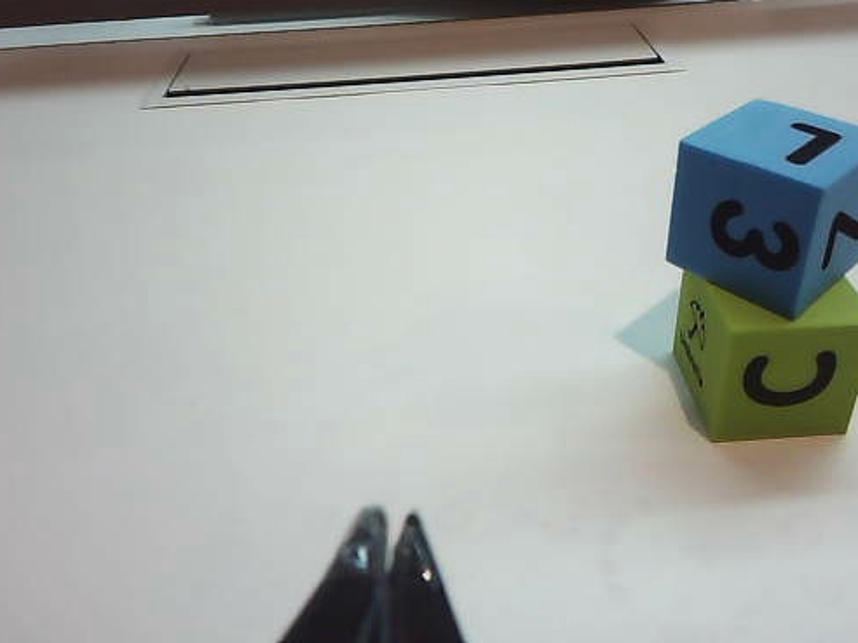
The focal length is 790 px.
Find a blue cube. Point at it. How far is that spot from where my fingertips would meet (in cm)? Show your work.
Where the fingertips would meet: pixel (392, 544), depth ≈ 9.5 cm
Blue cube: pixel (775, 197), depth ≈ 24.9 cm
Forward = object depth − fingertip depth = 24.9 − 9.5 = 15.4 cm
Right of the fingertips ≈ 10.5 cm
Down from the fingertips ≈ -4.7 cm
Total distance = √(forward² + right² + down²) = √(15.4² + 10.5² + (-4.7)²) = 19.2 cm
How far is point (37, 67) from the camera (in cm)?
65.8
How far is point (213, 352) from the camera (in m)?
0.343
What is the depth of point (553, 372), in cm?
32.2
